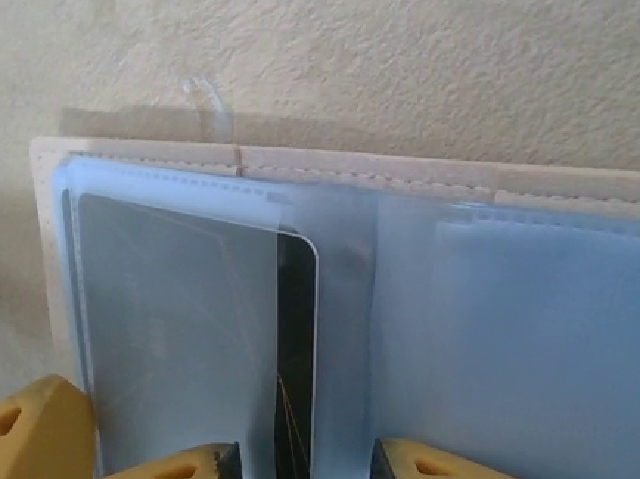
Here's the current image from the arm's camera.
Does the open card holder located at (572, 350) fall at a range of less than 4 inches from the camera?
Yes.
What distance is the dark card located at (297, 350) from the camera at? In inches, please. Digits only.
3.4
What depth does the camera see pixel (567, 410) at? In inches, please. Digits only.
2.8
Estimate the distance that separates the open card holder located at (572, 350) and pixel (320, 339). In inches, please. Digits only.
1.3
Please tell me the depth of pixel (108, 72) as seen from the camera. In inches, please. Digits only.
4.7
So how far away from us is pixel (232, 466) in this picture? In inches, please. Digits only.
3.3
